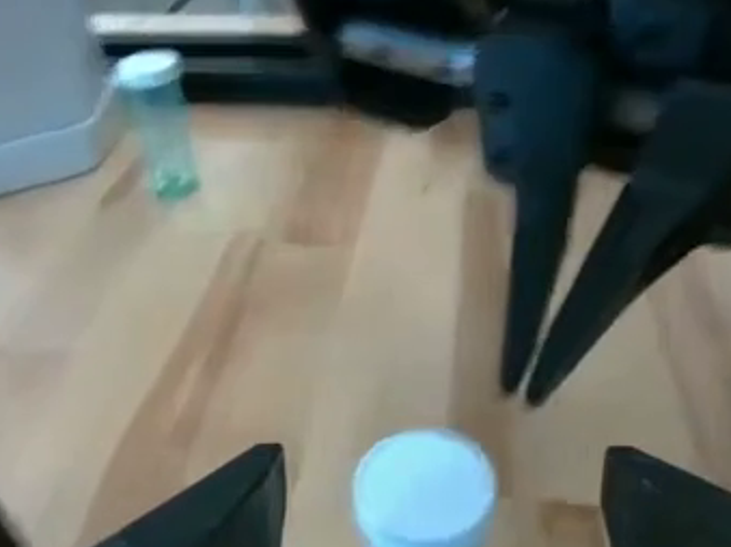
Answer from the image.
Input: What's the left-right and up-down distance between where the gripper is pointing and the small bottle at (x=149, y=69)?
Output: 11.4 centimetres left and 6.8 centimetres up to line up with the small bottle at (x=149, y=69).
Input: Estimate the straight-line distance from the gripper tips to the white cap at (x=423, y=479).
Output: Around 2.2 centimetres to the white cap at (x=423, y=479).
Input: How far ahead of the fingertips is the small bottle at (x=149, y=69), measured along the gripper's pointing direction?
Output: Roughly 23.3 centimetres.
